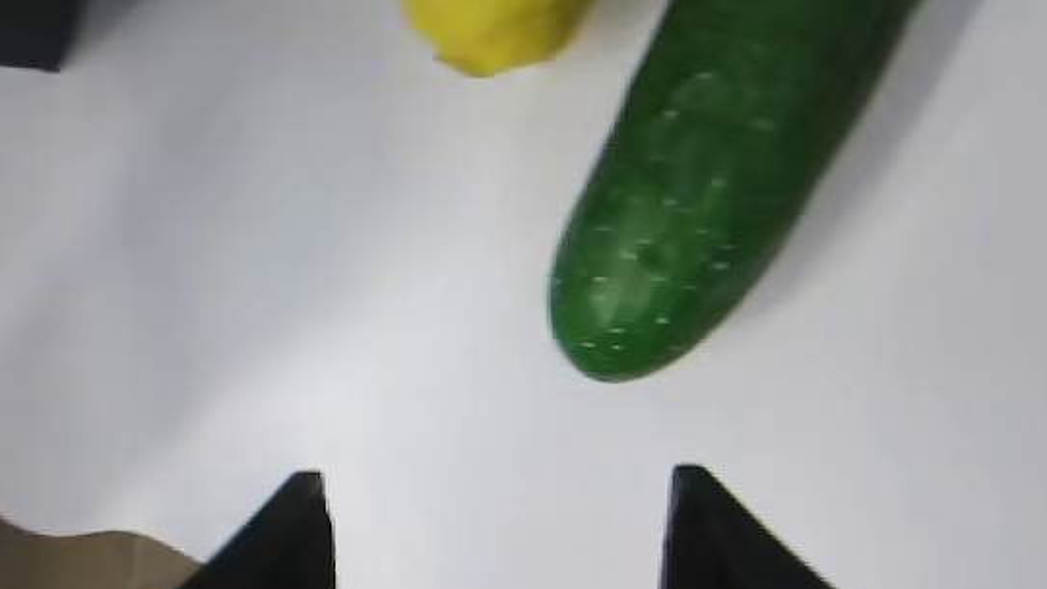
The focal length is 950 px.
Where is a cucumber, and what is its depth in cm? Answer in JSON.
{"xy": [793, 0], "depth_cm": 17.6}
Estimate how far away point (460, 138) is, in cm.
25.7
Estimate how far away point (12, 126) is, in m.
0.336
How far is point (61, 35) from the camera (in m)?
0.306
